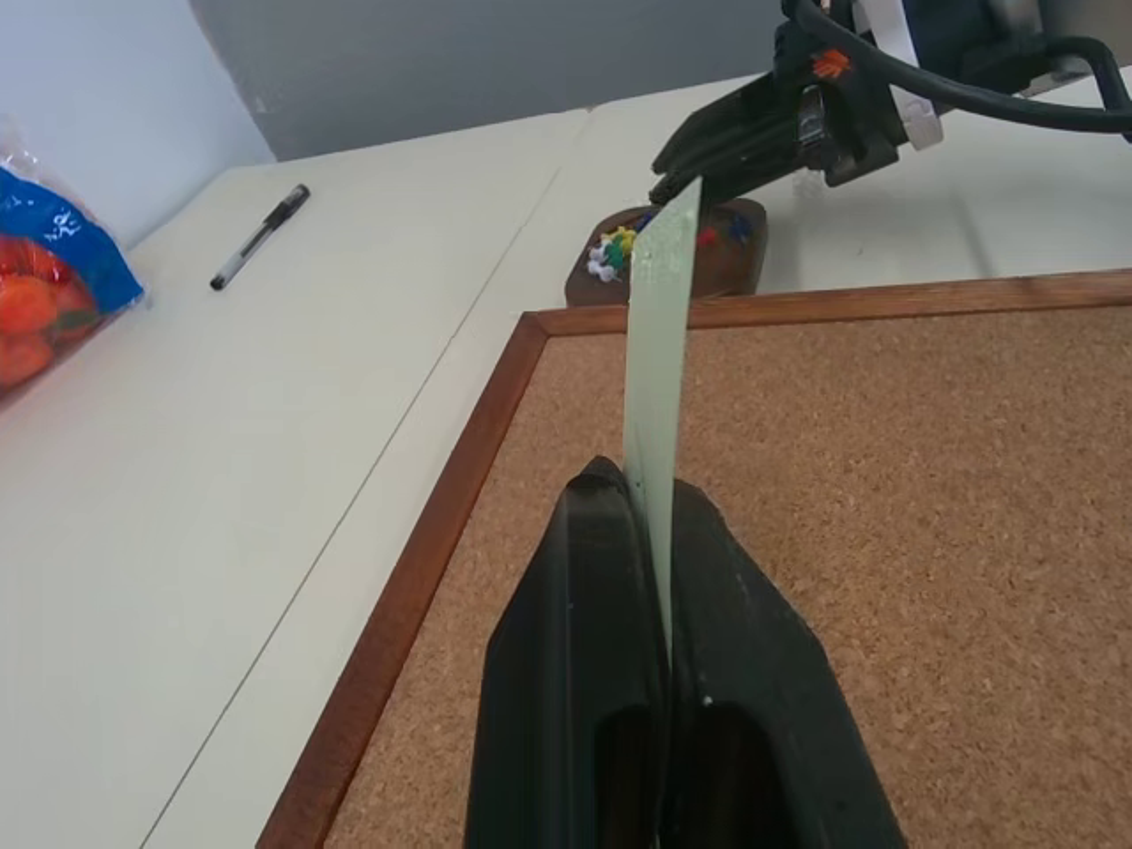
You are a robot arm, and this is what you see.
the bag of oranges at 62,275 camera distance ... 464mm
